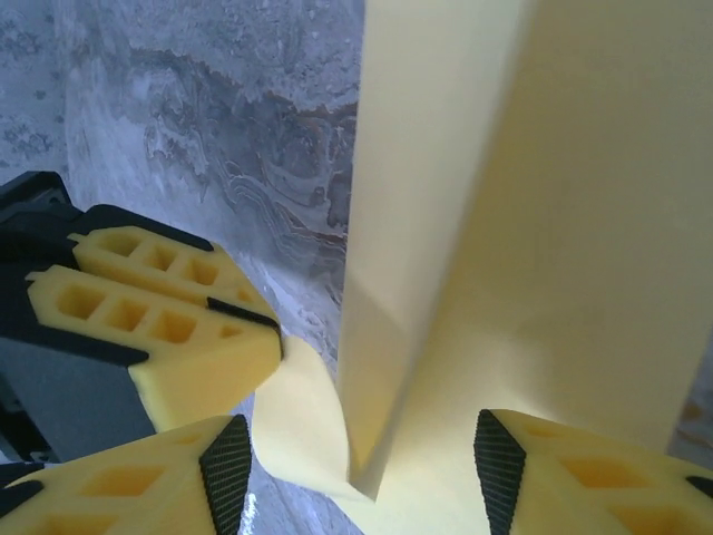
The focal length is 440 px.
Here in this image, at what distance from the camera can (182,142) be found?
0.241 metres

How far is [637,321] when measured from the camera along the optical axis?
0.273ft

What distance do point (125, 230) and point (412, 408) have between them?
103mm

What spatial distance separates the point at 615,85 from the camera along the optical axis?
0.081 meters

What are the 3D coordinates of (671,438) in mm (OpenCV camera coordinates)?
(59, 32, 81)

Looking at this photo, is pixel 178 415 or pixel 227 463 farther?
pixel 178 415

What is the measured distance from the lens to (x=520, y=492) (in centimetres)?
7.6

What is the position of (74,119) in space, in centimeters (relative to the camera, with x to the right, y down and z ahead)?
(-30.6, -16.0, 46.4)

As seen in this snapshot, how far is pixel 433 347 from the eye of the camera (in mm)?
123

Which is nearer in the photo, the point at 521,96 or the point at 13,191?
the point at 521,96

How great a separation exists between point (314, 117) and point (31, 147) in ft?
1.856

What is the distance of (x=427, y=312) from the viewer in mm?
123

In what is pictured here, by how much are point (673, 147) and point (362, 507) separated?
0.482 feet

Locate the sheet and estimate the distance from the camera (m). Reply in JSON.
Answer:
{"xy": [557, 223], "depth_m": 0.092}

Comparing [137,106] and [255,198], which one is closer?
[255,198]

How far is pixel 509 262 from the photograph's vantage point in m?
0.102

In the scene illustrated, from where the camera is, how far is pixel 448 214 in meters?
0.113

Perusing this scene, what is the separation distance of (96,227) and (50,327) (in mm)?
40
